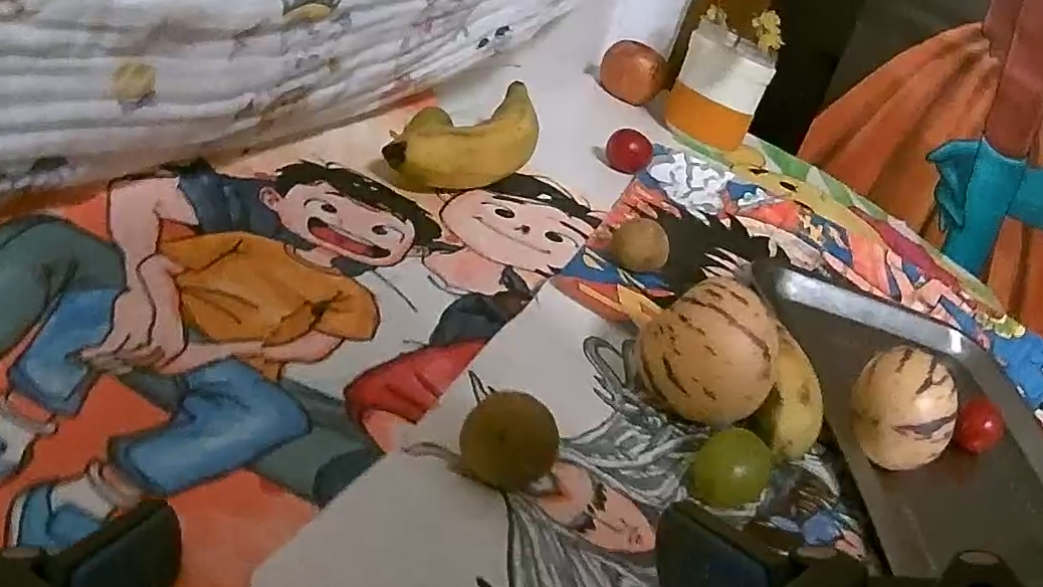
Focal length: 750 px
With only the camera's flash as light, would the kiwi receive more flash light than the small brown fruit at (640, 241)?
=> Yes
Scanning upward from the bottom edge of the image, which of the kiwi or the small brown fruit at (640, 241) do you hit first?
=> The kiwi
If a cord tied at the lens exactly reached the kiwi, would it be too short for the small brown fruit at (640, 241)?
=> Yes
